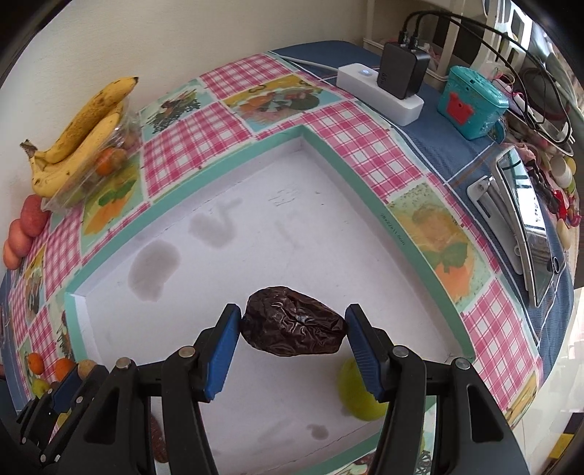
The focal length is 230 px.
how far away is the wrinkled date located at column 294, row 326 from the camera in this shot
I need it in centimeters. Looks like 9.6 cm.
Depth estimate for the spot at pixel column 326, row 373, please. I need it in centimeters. About 13.6 cm.
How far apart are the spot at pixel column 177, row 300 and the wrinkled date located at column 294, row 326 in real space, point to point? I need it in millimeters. That's roughly 110 mm.
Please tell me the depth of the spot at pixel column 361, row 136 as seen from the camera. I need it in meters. I'd say 0.197 m.
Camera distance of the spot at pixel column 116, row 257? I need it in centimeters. It's 16.4 cm away.
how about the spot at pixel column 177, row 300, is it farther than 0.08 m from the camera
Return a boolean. True
